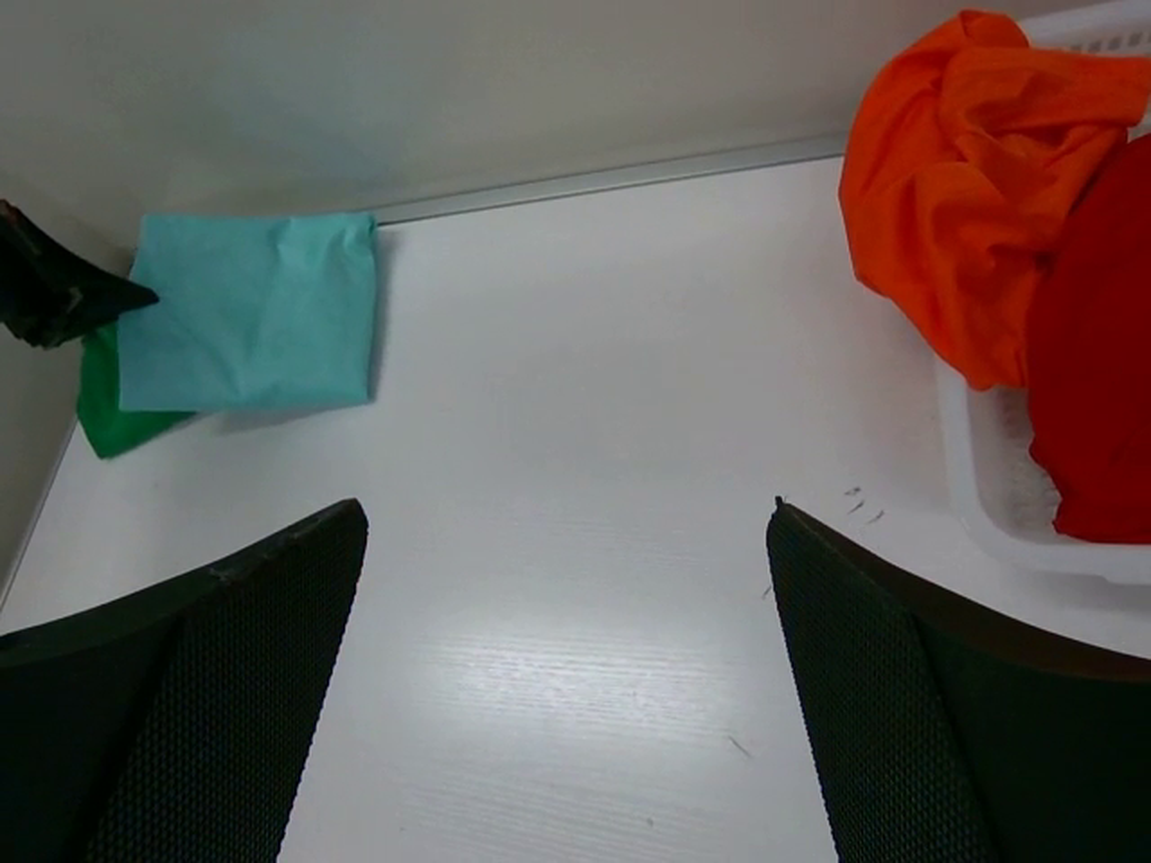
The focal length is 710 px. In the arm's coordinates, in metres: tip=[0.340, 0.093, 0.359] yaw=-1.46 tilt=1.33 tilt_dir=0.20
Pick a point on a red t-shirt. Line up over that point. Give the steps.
Red t-shirt: at (1097, 360)
Spot straight below the gripper: (774, 679)
Offset right in the image ≈ 0.194 m
Offset up in the image ≈ 0.145 m
Image right, in the arm's axes = (cos(yaw), sin(yaw)) = (cos(-1.46), sin(-1.46)) = (0.111, -0.994)
Image up, in the arm's axes = (-sin(yaw), cos(yaw)) = (0.994, 0.111)
Move = offset right × image right + offset up × image up = 0.194 × (0.111, -0.994) + 0.145 × (0.994, 0.111) = (0.166, -0.177) m
New position = tip + move = (0.340, 0.093) + (0.166, -0.177) = (0.506, -0.084) m
Length of the move = √(0.166² + (-0.177)²) = 0.243 m
Lined up before the move (within 0.02 m)? 0.243 ≥ 0.02, so no
